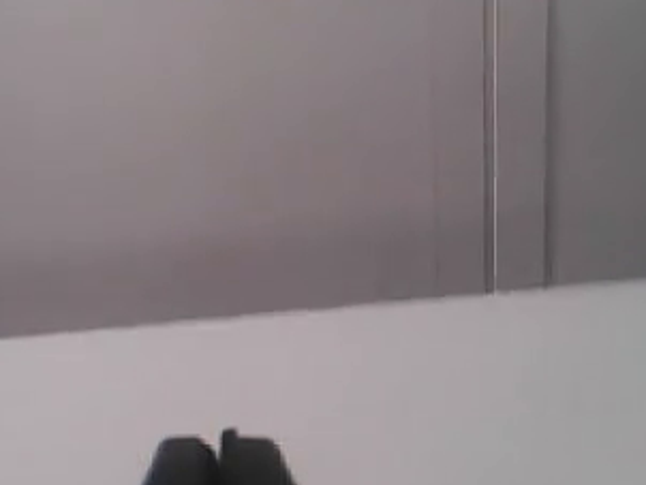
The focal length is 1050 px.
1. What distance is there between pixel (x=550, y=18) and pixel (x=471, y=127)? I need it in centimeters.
11.3 centimeters
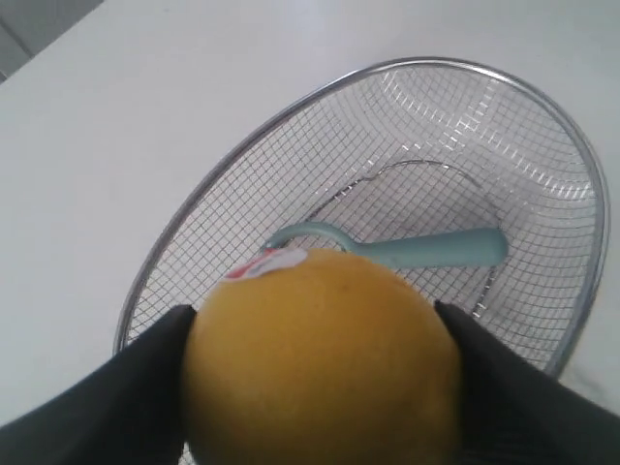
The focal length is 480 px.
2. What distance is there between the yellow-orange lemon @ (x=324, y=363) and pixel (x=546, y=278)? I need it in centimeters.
24.5 centimeters
